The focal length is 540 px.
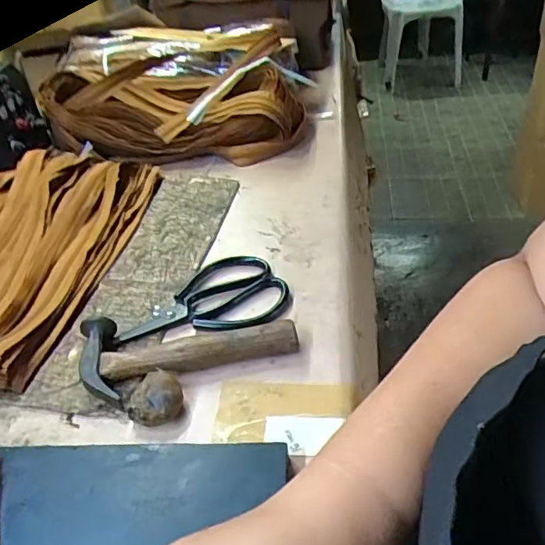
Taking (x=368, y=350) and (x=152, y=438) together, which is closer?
(x=152, y=438)

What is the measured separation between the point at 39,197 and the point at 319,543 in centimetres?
61.1

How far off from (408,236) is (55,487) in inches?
64.86

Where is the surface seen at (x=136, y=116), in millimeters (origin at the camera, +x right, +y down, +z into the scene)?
(-203, -232, 806)

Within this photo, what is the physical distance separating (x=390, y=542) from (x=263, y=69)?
70.3cm

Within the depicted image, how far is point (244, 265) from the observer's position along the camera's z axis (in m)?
0.602

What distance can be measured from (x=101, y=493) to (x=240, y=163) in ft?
1.678

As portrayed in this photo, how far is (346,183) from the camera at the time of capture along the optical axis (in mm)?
752

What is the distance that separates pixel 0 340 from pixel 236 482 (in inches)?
10.10

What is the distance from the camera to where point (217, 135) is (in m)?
0.786

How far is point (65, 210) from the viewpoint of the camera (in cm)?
66.5

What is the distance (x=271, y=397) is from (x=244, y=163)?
41.2cm

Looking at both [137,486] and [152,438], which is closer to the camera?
[137,486]

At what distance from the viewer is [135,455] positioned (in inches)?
16.55

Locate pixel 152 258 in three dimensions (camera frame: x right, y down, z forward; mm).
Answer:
(-139, -16, 630)

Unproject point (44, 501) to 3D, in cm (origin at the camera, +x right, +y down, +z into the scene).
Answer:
(-16.8, 16.9, 40.0)

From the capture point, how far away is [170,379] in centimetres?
46.5

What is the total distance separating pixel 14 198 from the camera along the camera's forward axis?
0.699 meters

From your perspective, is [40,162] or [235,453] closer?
[235,453]

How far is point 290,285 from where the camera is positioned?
0.582m

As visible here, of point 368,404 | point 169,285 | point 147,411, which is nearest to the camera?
point 368,404

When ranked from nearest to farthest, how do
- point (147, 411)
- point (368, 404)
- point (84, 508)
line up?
1. point (368, 404)
2. point (84, 508)
3. point (147, 411)

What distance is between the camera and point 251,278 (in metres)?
0.588
